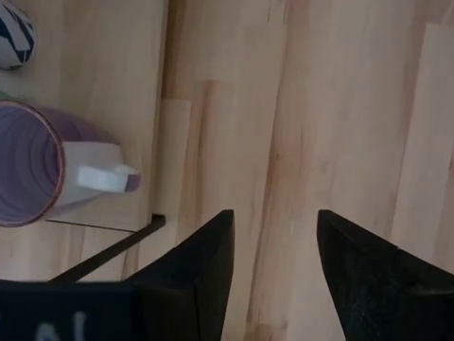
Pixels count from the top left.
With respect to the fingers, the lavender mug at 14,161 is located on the left.
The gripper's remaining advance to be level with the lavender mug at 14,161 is 13.4cm.
